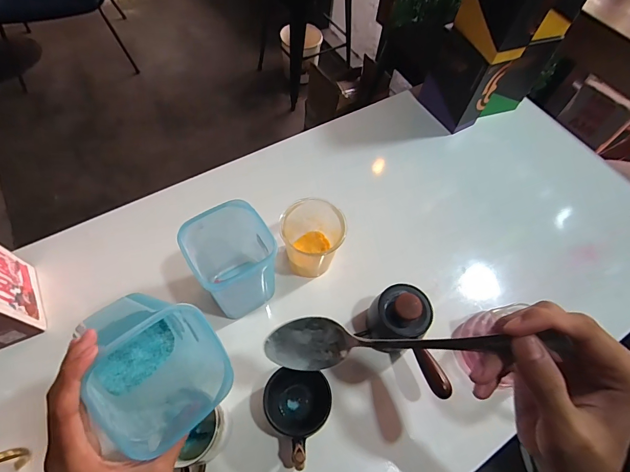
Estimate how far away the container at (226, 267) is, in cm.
48.5
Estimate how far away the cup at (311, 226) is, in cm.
52.9
